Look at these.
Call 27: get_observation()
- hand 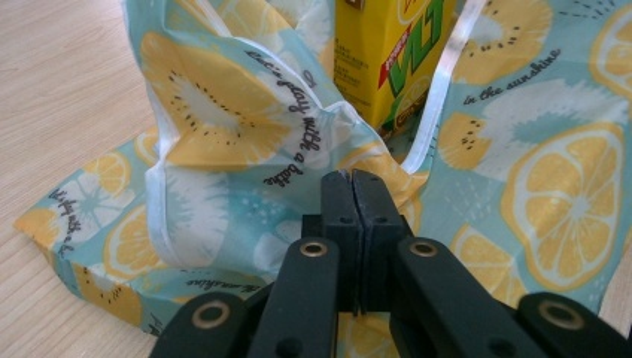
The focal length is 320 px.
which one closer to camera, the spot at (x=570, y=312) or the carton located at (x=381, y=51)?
The spot at (x=570, y=312)
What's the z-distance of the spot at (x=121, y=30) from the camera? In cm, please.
Approx. 29 cm
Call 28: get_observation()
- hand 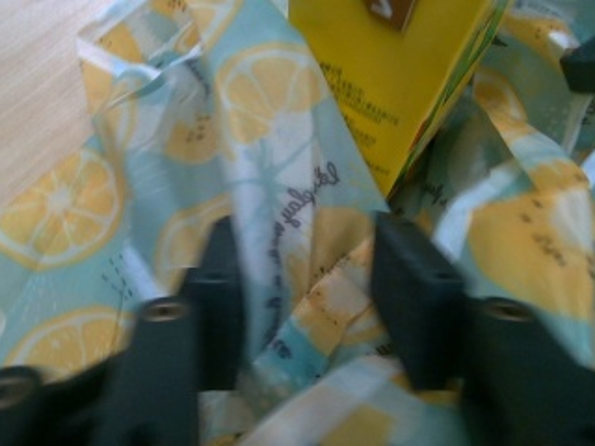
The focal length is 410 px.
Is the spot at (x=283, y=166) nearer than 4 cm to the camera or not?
No
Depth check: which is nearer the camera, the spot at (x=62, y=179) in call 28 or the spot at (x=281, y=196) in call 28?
The spot at (x=281, y=196) in call 28
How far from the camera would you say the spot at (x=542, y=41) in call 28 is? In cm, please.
Approx. 16 cm
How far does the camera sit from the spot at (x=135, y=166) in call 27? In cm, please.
Approx. 19 cm
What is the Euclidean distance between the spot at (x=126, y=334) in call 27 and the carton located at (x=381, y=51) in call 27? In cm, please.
Approx. 17 cm
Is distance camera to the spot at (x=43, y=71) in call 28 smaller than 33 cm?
Yes
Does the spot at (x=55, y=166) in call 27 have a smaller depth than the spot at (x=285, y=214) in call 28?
No
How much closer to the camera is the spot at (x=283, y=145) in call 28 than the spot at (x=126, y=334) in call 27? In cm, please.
5 cm
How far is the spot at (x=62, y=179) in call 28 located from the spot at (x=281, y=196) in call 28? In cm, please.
Approx. 11 cm
